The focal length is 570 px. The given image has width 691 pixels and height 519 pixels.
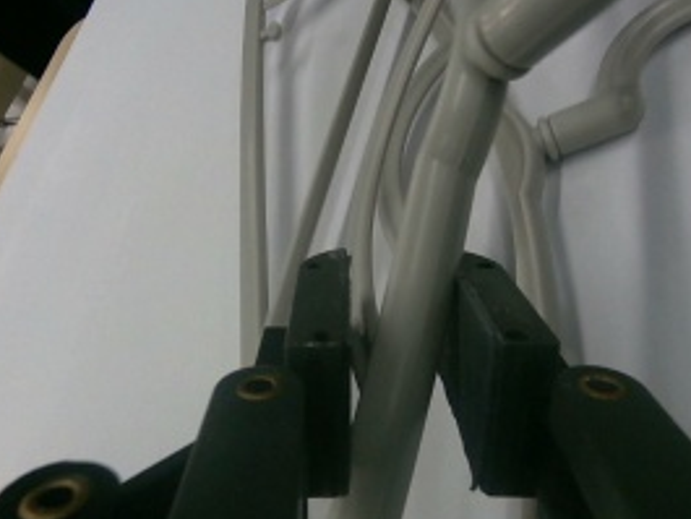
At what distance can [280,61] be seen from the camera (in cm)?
28.0

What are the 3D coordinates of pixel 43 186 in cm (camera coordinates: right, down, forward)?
(-19.5, -4.7, 36.2)

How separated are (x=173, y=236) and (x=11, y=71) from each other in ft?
4.98

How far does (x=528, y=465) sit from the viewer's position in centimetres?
7.7

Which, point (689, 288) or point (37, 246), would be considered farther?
point (37, 246)

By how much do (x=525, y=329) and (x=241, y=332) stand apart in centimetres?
14.8

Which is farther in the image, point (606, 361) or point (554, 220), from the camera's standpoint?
point (554, 220)

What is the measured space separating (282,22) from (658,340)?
243 mm

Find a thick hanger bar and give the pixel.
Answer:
(423, 246)

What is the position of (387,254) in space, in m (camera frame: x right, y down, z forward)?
(0.014, -0.002, 0.191)

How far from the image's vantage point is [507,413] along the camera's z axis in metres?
0.08

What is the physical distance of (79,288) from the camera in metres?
0.28

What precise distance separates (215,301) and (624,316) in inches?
5.85

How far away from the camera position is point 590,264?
151 millimetres

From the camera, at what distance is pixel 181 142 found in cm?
29.6

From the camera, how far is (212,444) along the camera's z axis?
61 millimetres

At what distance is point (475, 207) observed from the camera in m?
0.18

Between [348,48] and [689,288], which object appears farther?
[348,48]
